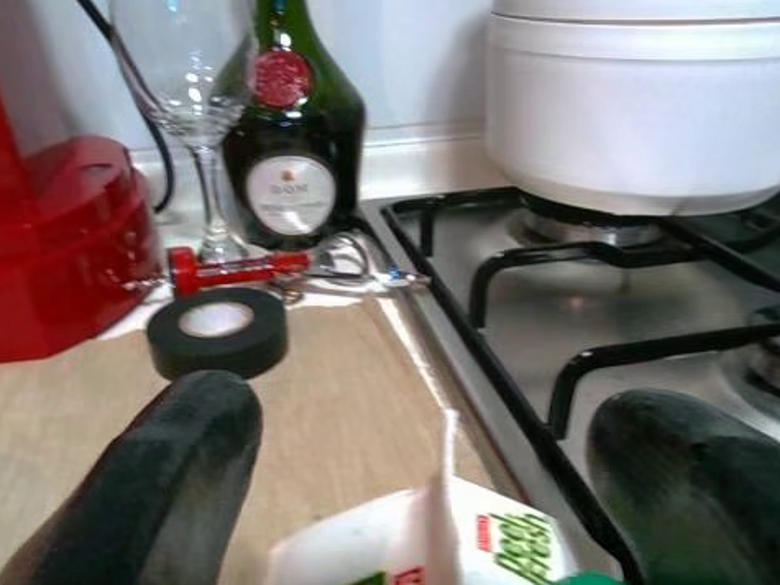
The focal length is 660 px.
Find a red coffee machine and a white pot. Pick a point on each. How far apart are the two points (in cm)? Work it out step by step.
Red coffee machine: at (2, 242), depth ≈ 31.2 cm
White pot: at (688, 119), depth ≈ 31.3 cm
Offset across the image ≈ 33.1 cm
Depth offset = 31.3 − 31.2 = 0.1 cm
Distance = √(offset across the image² + depth offset²) = √(33.1² + 0.1²) = 33.1 cm
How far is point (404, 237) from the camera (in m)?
0.42
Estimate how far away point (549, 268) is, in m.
0.38
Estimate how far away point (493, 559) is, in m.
0.11
